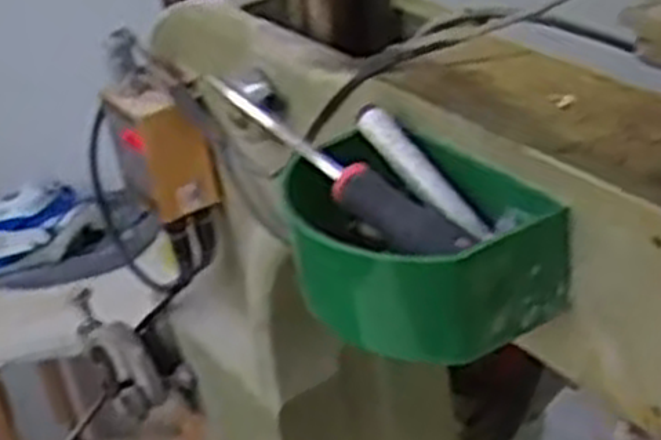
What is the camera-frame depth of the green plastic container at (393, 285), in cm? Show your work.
Edges: (292, 252), (570, 252)
Actual size parallel to the image plane ~ 13.2 cm
Size in the image = 570 - 292 = 278 px
Focal length ~ 1080 px
Depth = focal length * actual size / size in the image = 1080 * 13.2 / 278 = 51.3 cm
